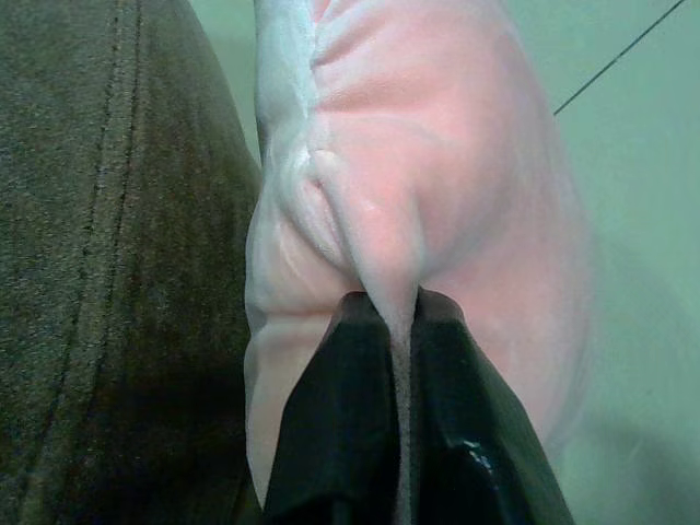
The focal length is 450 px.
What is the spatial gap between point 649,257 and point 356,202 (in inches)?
15.33

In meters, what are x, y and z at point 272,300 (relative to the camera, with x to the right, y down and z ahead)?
(-0.018, 0.008, 0.097)

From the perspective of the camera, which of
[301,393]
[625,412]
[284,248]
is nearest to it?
[301,393]

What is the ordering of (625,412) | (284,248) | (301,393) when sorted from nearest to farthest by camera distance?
(301,393) → (284,248) → (625,412)

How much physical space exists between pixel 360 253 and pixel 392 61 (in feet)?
0.174

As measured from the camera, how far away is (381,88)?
0.103m

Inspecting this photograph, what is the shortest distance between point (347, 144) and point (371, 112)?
0.038 feet

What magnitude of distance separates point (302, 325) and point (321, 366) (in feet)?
0.107

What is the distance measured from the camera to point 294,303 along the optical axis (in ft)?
0.317

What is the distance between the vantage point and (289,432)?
0.202 feet

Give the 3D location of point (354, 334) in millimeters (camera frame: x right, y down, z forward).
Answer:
(0, 11, 70)

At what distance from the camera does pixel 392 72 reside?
106mm

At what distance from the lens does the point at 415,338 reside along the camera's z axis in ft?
0.223

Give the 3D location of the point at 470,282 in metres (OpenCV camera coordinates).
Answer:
(0.030, 0.005, 0.115)

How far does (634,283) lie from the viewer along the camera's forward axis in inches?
14.86

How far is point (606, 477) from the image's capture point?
0.343 meters

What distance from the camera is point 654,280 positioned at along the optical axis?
0.377 metres

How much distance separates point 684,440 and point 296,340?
1.252 ft

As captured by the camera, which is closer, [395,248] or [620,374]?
[395,248]

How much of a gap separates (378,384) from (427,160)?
0.052 metres

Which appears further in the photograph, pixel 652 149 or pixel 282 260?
pixel 652 149

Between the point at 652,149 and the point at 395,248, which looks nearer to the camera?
the point at 395,248

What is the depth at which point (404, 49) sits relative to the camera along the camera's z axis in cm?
11.1
